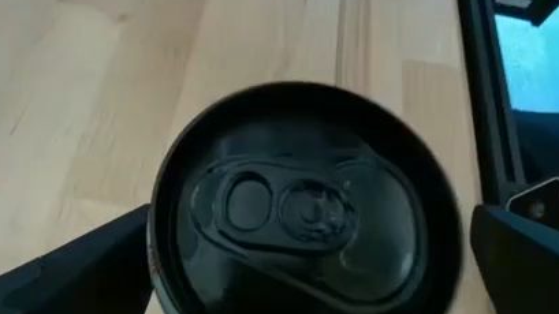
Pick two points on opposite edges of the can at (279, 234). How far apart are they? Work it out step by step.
Actual size: about 5.3 cm
Opposite edges: (151, 234), (459, 234)
Apparent size = 459 - 151 = 308 px
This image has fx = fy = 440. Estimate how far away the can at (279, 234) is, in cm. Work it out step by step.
Depth = focal length * actual size / apparent size = 440 * 5.3 / 308 = 7.6 cm
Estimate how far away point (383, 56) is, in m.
0.306
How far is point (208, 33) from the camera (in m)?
0.293
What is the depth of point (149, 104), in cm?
26.0
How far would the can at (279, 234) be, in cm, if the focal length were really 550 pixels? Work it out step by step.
Depth = focal length * actual size / apparent size = 550 * 5.3 / 308 = 9.5 cm
